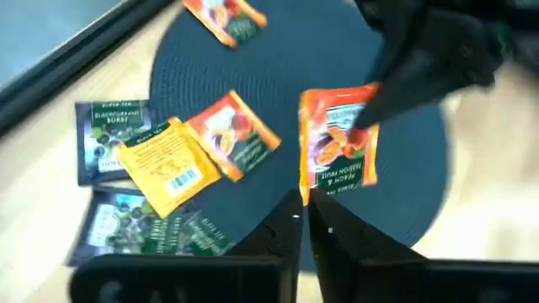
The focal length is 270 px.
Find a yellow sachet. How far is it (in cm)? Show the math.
Position in the image: (167, 164)
Opposite edges: (144, 132), (191, 197)
Span in the image = sqrt((191 - 144)^2 + (197 - 132)^2) = 80 px
Real span ≈ 7.4 cm
Depth = focal length * real span / span in the image = 270 * 7.4 / 80 = 25.0 cm
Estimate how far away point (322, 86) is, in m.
0.335
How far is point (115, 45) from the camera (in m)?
0.271
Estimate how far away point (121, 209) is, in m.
0.223
